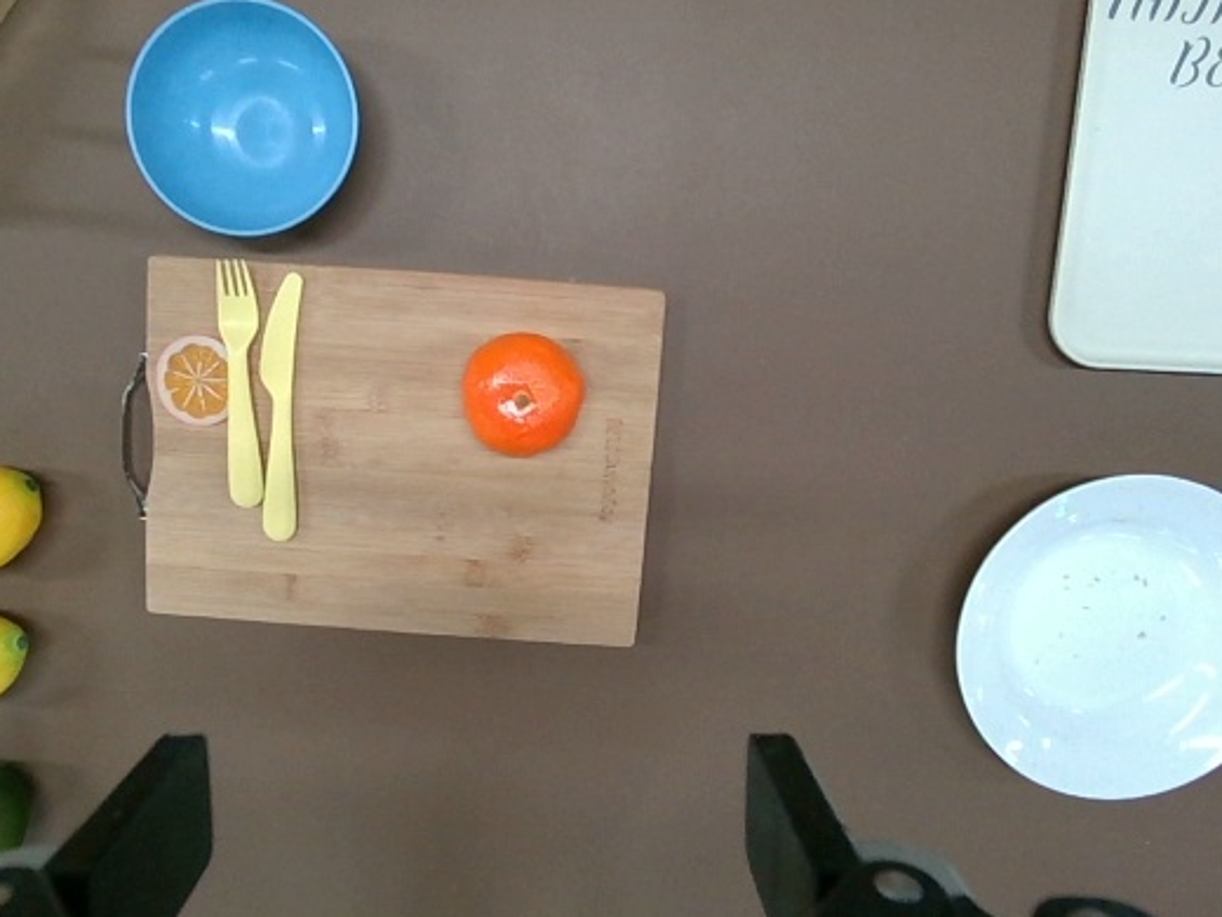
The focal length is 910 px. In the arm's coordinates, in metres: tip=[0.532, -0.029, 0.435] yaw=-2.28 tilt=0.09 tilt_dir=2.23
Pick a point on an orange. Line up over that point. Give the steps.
Orange: at (525, 393)
Going straight down, the gripper lands at: (532, 403)
Offset right in the picture ≈ -0.005 m
Offset up in the picture ≈ 0.005 m
Picture right, in the arm's axes = (cos(yaw), sin(yaw)) = (cos(-2.28), sin(-2.28)) = (-0.651, -0.759)
Picture up, in the arm's axes = (-sin(yaw), cos(yaw)) = (0.759, -0.651)
Move = offset right × picture right + offset up × picture up = -0.005 × (-0.651, -0.759) + 0.005 × (0.759, -0.651) = (0.007, 0.001) m
Goal = tip + move = (0.532, -0.029) + (0.007, 0.001) = (0.539, -0.028) m
Length of the move = √(0.007² + 0.001²) = 0.007 m
Lined up already (within 0.02 m)? 0.007 < 0.02, so yes
